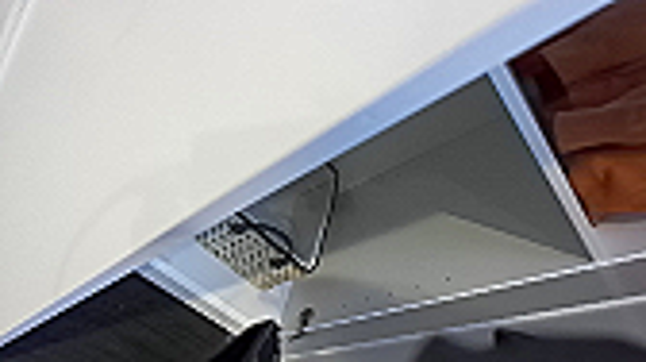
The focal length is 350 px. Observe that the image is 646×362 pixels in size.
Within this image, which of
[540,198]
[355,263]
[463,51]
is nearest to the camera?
[463,51]

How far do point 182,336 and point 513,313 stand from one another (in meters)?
0.69

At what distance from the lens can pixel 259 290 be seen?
36.64 inches

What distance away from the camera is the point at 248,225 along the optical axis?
75.6 centimetres

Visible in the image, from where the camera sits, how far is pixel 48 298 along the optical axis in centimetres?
20.7

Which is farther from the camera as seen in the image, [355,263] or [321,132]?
[355,263]

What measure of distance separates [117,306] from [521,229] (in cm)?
82.6

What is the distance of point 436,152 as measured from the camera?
3.201 ft

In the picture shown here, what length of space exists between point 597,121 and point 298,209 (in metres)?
0.78

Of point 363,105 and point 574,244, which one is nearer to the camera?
point 363,105

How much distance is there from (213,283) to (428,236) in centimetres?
52.2

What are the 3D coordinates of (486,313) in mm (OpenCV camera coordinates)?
(265, 194, 542)

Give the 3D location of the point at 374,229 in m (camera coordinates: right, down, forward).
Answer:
(0.153, 0.104, 0.930)

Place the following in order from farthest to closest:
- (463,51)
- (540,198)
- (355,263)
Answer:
1. (355,263)
2. (540,198)
3. (463,51)

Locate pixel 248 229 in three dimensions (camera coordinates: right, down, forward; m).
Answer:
(-0.154, 0.085, 0.760)

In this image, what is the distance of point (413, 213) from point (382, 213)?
106mm

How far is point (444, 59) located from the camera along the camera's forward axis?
0.07m

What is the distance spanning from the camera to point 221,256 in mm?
849

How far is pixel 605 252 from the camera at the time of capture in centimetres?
50.7

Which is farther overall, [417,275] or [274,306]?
[274,306]

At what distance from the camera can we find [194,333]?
0.83 m

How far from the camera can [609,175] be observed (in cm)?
49.4

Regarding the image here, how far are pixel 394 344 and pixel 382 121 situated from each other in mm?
589
